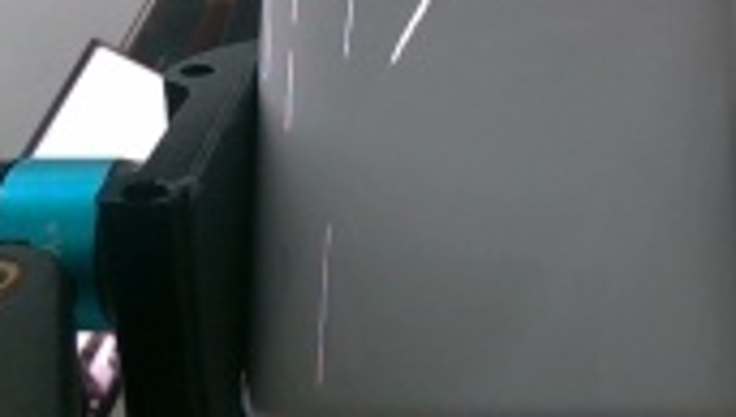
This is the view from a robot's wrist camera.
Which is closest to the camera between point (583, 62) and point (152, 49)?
point (583, 62)
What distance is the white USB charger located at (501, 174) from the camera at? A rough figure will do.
8 centimetres
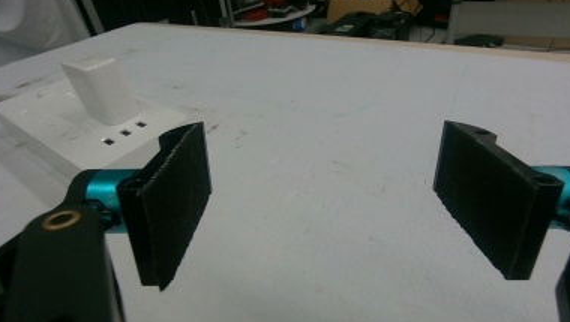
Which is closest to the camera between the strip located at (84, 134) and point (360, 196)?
point (360, 196)
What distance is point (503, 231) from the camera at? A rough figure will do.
8 centimetres
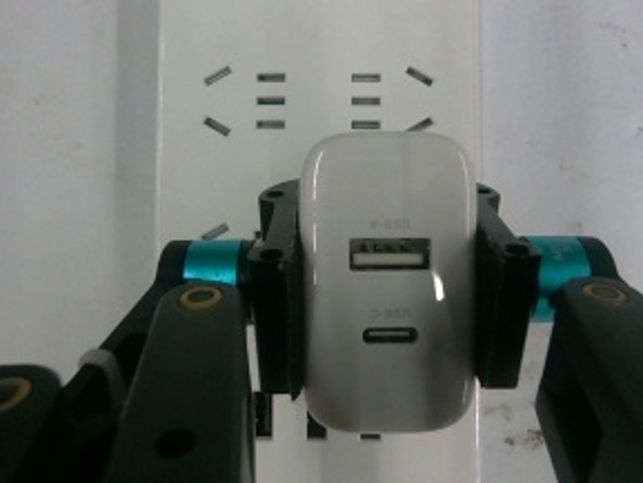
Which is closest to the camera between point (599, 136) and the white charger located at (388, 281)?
the white charger located at (388, 281)
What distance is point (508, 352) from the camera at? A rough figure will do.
9 centimetres
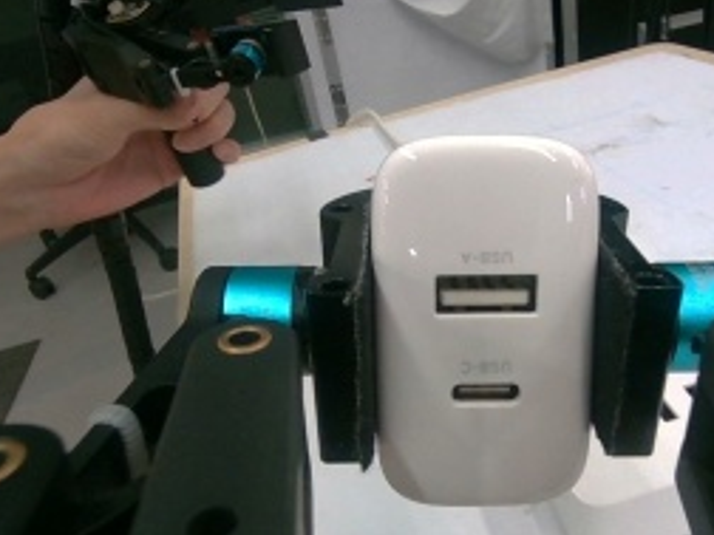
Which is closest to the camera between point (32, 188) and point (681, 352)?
point (681, 352)
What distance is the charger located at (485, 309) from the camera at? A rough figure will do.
9 centimetres
